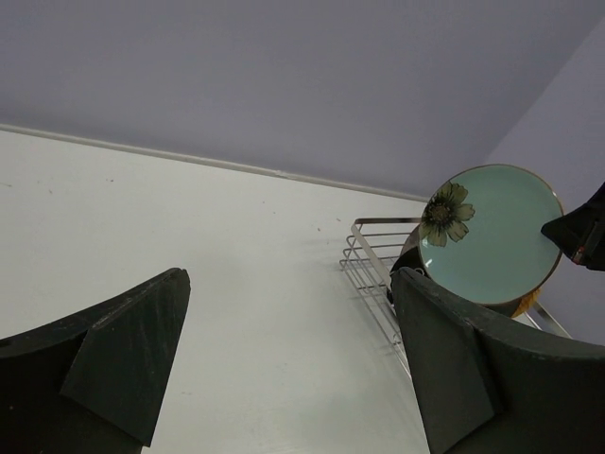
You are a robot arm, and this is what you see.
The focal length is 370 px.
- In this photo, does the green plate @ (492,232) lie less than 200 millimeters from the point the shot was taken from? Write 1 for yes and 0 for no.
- 0
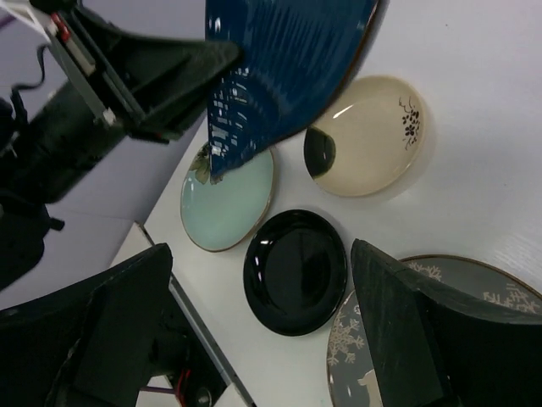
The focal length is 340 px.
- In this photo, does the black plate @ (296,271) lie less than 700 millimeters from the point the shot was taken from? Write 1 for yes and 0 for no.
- 1
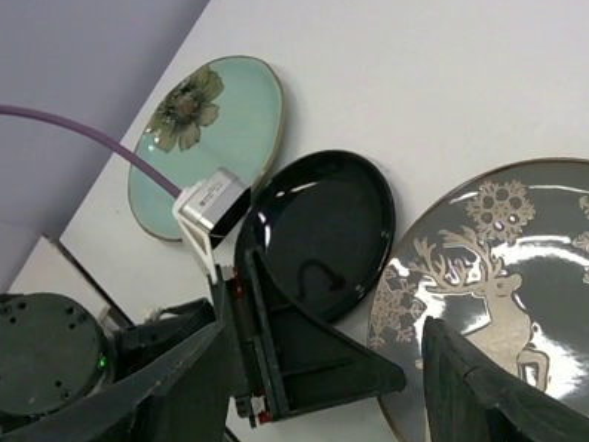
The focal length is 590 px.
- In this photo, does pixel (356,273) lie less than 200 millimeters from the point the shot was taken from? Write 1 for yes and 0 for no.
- 0
